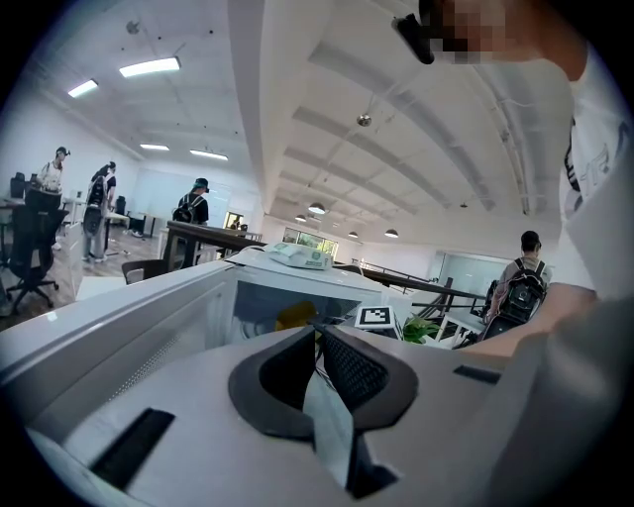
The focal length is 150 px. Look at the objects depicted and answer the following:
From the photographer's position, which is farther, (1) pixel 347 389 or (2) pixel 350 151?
(2) pixel 350 151

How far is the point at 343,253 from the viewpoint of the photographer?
6243 millimetres

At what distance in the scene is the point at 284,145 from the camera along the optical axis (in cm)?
351.1

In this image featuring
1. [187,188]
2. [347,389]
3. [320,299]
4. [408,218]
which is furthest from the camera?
[408,218]

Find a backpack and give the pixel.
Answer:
(522, 287)

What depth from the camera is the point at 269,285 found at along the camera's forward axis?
27.7cm

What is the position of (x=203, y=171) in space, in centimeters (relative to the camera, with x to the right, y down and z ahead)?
(-378.6, -269.9, 386.3)

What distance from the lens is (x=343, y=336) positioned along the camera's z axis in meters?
0.089

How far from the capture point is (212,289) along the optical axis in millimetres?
175

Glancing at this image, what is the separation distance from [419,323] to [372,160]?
4174 mm

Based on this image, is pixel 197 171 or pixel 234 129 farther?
pixel 197 171

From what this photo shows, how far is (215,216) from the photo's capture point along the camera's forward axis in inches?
167.31

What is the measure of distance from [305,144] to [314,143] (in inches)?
10.31

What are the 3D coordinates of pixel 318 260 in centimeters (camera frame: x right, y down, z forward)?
(0.0, 2.0, 39.0)

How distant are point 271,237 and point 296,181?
2423 millimetres

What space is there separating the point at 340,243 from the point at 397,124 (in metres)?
4.655

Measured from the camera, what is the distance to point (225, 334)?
0.266 m

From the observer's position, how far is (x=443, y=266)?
4.833 metres

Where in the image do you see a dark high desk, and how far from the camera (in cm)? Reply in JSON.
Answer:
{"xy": [213, 237], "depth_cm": 73.4}
